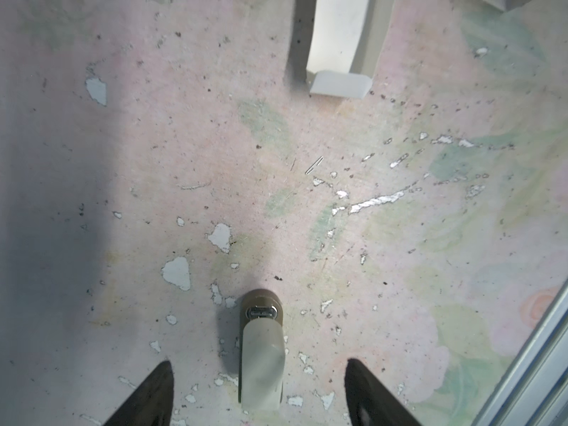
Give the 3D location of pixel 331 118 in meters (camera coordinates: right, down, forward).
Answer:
(0.024, -0.046, 0.135)

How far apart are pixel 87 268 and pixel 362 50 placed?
190mm

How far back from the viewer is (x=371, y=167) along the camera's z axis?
144 mm

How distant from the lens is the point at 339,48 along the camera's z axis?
0.129 meters

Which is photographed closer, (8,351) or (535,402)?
(8,351)

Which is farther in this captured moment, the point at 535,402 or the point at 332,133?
the point at 535,402

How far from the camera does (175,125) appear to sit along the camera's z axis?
0.408 ft

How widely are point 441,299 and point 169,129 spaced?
0.644 feet

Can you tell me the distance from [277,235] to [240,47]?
94 millimetres

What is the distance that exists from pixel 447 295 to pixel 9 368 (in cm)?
30.2

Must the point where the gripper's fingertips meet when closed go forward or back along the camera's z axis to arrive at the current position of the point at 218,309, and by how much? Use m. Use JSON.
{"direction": "forward", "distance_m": 0.059}

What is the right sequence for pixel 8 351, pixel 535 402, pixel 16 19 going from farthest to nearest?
pixel 535 402, pixel 8 351, pixel 16 19

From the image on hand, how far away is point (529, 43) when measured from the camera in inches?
5.60

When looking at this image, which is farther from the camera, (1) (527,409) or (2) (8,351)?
(1) (527,409)

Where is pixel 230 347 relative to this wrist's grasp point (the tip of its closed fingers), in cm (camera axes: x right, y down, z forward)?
(-2.6, 2.9, 6.6)

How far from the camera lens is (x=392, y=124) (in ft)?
0.461

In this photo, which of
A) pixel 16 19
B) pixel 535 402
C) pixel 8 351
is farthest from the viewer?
pixel 535 402

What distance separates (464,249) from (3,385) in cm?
32.4

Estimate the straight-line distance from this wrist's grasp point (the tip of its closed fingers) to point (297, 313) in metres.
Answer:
0.071

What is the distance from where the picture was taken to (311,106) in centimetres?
13.2

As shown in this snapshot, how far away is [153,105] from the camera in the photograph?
12.1 centimetres

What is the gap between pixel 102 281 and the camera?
134 millimetres

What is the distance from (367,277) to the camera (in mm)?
158

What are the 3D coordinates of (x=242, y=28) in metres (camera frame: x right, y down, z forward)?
(-0.021, -0.083, 0.121)

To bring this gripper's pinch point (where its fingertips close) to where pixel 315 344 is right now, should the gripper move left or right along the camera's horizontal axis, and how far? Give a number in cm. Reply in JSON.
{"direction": "right", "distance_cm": 3.2}

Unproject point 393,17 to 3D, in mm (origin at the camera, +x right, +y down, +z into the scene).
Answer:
(52, -87, 130)

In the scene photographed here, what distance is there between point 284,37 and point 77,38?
10.0 cm
